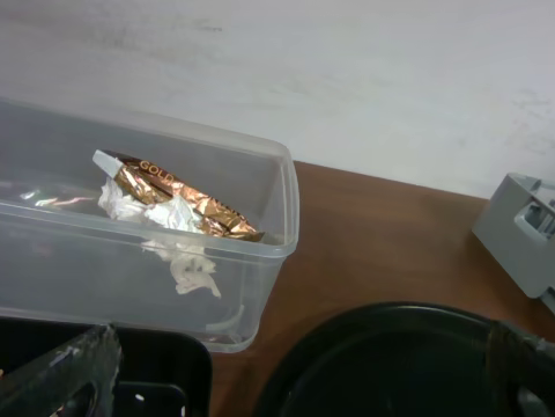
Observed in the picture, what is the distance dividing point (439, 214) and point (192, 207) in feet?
1.372

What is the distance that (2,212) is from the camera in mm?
219

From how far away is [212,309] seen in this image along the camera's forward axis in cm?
27.1

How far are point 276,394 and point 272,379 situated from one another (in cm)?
1.1

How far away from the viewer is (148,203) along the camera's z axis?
358mm

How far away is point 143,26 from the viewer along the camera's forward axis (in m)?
0.529

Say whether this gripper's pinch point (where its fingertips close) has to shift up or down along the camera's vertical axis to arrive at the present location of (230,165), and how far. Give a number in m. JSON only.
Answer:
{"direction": "up", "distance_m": 0.079}

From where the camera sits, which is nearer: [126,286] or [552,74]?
[126,286]

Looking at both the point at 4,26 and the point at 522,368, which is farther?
the point at 4,26

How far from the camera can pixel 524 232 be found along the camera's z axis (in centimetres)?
47.1

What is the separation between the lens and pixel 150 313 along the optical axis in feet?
0.888

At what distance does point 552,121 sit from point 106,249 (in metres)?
0.747

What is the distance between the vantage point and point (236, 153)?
385 mm

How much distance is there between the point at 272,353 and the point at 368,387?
7.9 centimetres

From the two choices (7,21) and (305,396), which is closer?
(305,396)

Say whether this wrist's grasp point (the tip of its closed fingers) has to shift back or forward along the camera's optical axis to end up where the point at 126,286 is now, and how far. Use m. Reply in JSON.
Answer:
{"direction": "forward", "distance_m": 0.161}

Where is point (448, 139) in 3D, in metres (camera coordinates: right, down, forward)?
(0.303, -0.122, 0.645)

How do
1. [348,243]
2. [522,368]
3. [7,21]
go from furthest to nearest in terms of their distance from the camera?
[7,21]
[348,243]
[522,368]

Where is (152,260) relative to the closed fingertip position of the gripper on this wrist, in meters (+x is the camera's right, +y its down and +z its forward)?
(-0.085, -0.002, 0.147)

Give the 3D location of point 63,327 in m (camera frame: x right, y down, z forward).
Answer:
(-0.129, 0.072, 0.235)

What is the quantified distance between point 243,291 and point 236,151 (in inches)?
6.66

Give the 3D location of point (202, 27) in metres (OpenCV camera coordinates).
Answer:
(-0.104, -0.253, 0.533)

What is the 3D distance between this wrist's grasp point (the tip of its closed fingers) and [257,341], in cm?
22.6

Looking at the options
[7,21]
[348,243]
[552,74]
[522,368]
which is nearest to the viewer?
[522,368]

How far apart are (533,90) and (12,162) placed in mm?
753

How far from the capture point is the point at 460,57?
1.874 feet

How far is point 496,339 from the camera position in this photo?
0.088 m
